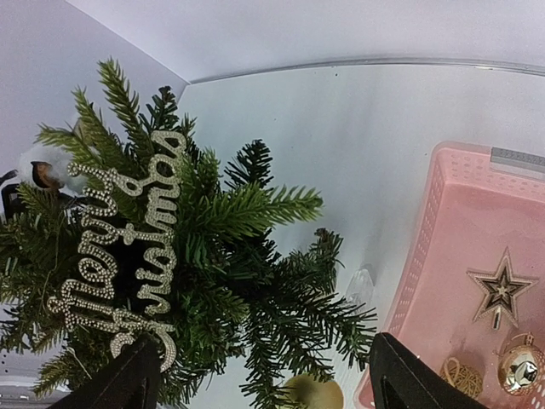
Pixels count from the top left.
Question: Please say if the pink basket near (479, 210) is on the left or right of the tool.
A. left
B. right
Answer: B

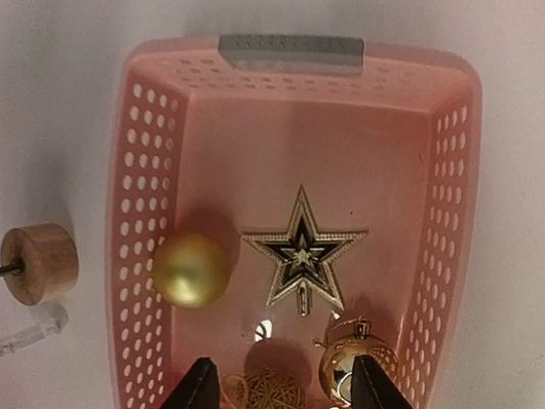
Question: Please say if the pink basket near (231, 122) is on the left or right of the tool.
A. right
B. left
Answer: B

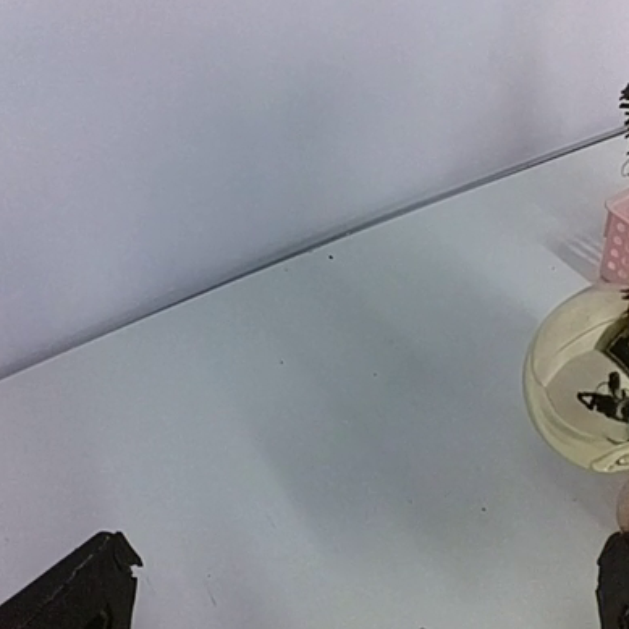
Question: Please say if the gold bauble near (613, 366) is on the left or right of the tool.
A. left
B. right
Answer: B

